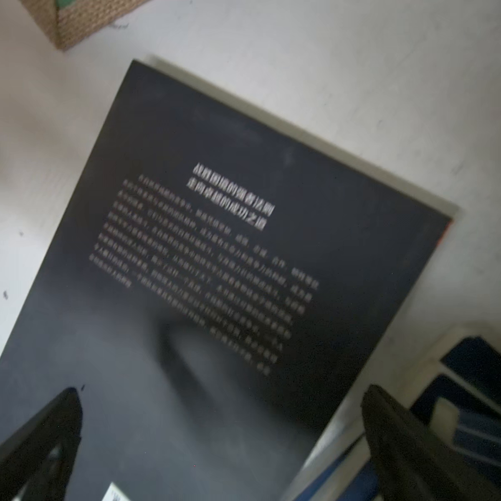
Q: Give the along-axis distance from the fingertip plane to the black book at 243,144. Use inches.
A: Approx. 2.5 in
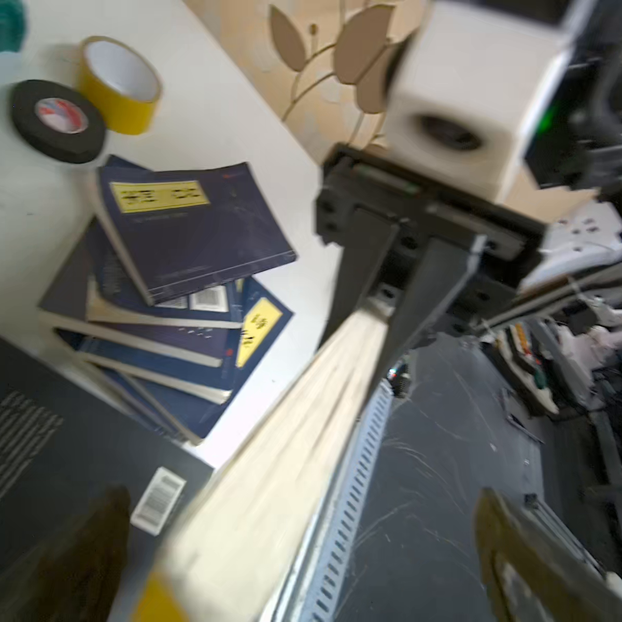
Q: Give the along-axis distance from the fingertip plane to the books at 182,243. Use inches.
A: Approx. 10.3 in
